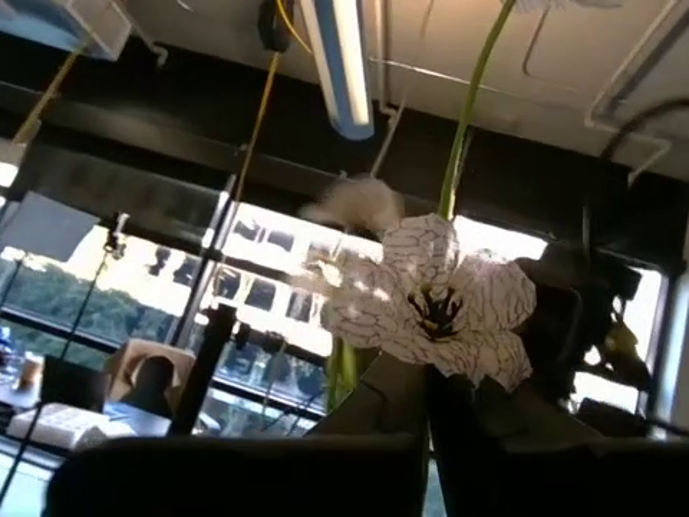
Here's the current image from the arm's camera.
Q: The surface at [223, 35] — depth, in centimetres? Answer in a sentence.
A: In camera coordinates, the surface at [223, 35] has a depth of 318.2 centimetres.
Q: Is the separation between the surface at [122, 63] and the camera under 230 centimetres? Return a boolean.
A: False
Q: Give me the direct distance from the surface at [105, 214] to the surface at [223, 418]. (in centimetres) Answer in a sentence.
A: The direct distance between the surface at [105, 214] and the surface at [223, 418] works out to 159.9 centimetres.
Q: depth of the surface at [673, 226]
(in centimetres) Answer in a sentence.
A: Looking through the camera, the surface at [673, 226] is about 292.5 centimetres away.
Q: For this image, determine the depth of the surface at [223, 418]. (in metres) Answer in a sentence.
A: In camera coordinates, the surface at [223, 418] has a depth of 2.998 metres.
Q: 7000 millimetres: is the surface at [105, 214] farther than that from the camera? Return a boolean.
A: False
